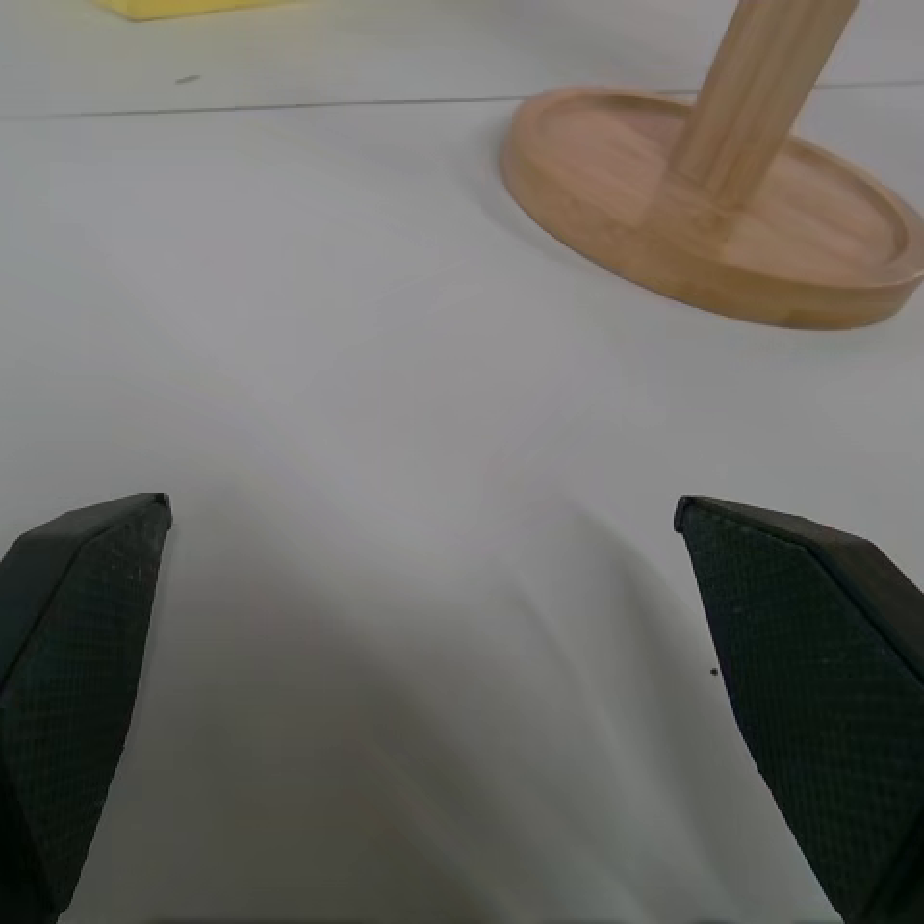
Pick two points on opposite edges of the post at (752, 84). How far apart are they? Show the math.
True size ≈ 2.6 cm
Endpoints: (715, 64), (800, 109)
Apparent size = √((800 − 715)² + (109 − 64)²) = 96 px
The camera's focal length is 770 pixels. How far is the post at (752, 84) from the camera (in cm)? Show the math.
Distance = focal length × true size ÷ apparent size = 770 × 2.6 ÷ 96 = 20.9 cm
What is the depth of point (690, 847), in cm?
9.7
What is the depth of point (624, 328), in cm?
18.5
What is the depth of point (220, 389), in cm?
14.1
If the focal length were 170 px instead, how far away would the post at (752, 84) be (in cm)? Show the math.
Distance = focal length × true size ÷ apparent size = 170 × 2.6 ÷ 96 = 4.6 cm
